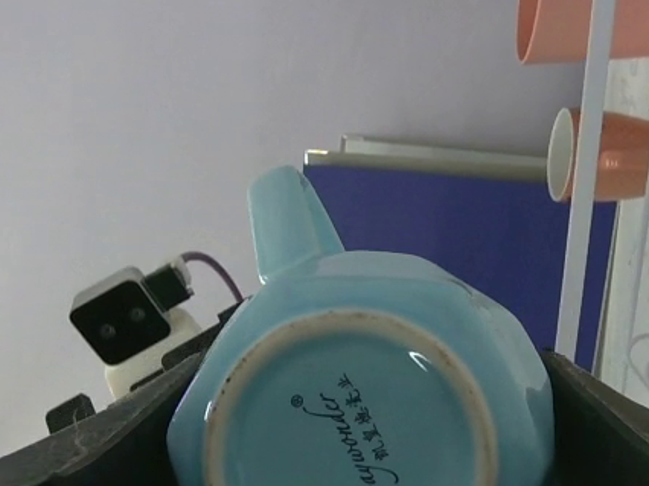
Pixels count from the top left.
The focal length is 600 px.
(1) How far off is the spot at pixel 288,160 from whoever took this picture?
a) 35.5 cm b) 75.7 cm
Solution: b
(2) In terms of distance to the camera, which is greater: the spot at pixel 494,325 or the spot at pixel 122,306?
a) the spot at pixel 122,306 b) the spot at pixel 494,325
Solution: a
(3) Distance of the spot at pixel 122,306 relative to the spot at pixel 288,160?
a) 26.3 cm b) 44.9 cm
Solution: b
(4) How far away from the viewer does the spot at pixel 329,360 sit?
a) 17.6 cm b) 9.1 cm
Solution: b
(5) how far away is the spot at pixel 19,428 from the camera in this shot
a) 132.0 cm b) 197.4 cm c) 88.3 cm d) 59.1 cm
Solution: c
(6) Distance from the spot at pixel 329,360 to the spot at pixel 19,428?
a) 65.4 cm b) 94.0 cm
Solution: b
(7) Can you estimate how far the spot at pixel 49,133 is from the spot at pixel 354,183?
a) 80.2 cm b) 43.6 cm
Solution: b
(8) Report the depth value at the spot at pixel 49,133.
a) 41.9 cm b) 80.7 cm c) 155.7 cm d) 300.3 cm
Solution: b
